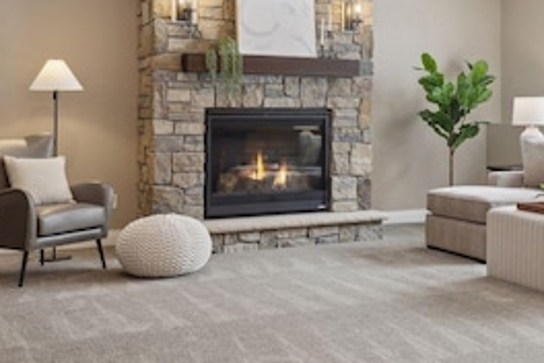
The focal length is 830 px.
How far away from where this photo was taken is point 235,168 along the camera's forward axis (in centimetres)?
718

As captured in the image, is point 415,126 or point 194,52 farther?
point 415,126

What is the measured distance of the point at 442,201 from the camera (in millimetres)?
6535

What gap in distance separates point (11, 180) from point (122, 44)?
1.70 metres

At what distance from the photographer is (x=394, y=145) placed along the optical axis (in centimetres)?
823

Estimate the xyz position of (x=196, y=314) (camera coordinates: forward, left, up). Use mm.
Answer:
(4708, 390, -719)

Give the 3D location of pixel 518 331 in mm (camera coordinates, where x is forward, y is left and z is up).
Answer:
(4089, -1239, -758)

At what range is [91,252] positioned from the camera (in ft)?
22.5

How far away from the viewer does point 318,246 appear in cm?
691

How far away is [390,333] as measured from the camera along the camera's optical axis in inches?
163

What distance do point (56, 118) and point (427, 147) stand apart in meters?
3.55

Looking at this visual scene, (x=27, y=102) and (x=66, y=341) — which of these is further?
(x=27, y=102)

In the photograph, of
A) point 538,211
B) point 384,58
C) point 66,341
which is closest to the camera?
point 66,341

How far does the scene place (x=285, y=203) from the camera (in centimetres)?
727

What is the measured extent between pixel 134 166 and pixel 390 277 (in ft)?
8.91

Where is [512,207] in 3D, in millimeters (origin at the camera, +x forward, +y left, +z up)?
(5693, -1688, -186)

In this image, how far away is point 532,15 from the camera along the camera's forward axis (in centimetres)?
807

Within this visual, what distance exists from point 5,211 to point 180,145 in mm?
1539

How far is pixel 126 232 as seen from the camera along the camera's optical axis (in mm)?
5859

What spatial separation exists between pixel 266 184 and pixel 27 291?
2400 millimetres

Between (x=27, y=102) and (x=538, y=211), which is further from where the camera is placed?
(x=27, y=102)

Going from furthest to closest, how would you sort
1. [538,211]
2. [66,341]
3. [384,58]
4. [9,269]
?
[384,58], [9,269], [538,211], [66,341]

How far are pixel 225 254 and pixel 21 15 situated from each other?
2.48m
